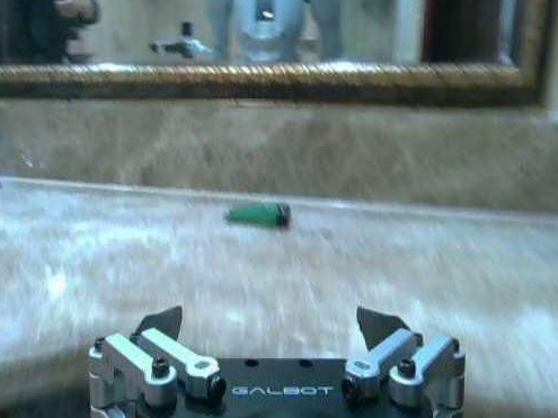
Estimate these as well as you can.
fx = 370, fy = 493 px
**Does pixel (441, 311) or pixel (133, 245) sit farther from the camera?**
Pixel (133, 245)

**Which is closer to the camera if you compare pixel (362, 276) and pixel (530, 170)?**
Pixel (362, 276)

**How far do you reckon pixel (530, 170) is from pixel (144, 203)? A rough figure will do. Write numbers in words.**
Six hundred eighteen millimetres

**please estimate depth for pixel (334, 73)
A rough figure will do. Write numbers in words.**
Six hundred four millimetres

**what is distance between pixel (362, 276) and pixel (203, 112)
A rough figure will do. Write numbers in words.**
Three hundred eighty-four millimetres

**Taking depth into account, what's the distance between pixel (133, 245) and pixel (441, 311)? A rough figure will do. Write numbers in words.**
Three hundred sixty-seven millimetres

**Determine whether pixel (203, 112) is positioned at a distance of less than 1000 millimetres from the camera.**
Yes

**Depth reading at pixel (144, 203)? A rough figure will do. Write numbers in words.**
Six hundred twenty-seven millimetres

